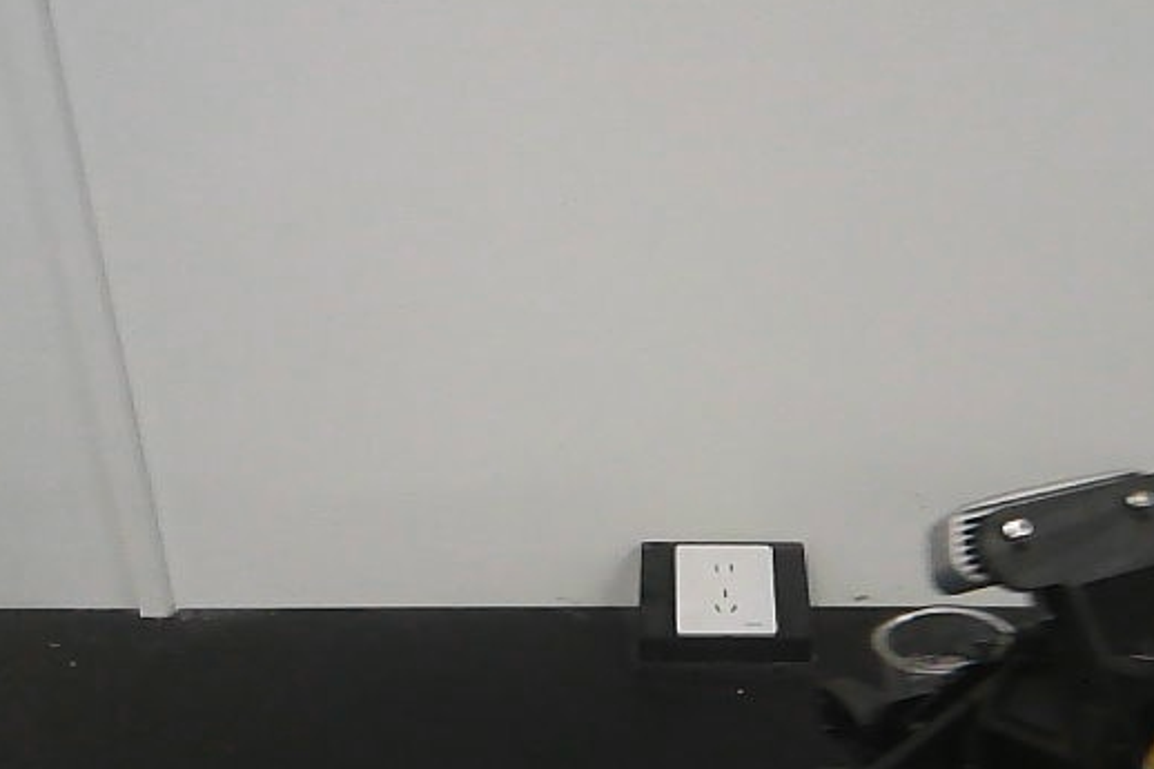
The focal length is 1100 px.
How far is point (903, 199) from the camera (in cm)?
86.1
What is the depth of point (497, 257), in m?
0.87
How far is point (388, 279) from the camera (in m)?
0.88
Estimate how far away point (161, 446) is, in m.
0.95
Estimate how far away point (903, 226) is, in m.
0.87
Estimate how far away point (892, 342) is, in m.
0.90
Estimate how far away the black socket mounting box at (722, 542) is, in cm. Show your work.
Edge pixels: (640, 544), (803, 540)
True size ≈ 14.5 cm
Size in the image = √((803 − 640)² + (544 − 540)²) = 163 px
Depth = focal length × true size / size in the image = 1100 × 14.5 / 163 = 97.9 cm
